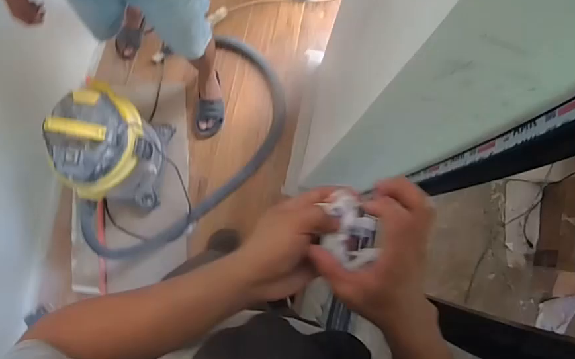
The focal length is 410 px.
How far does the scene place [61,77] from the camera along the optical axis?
4.195ft

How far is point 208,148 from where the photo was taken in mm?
1394

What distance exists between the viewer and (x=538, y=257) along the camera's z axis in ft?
5.062

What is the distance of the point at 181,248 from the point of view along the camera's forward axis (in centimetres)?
135.7

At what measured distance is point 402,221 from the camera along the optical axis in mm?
333

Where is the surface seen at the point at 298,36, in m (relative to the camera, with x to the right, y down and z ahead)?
(0.052, -0.543, 1.492)

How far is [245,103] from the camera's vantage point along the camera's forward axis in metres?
1.440

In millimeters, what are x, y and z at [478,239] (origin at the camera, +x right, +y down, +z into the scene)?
(802, 277, 1562)

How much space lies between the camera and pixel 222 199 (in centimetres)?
139.4

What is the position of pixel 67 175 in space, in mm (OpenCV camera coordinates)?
(-568, 7, 954)

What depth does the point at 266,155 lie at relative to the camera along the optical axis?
145.3 centimetres

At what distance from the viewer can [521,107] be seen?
0.402m
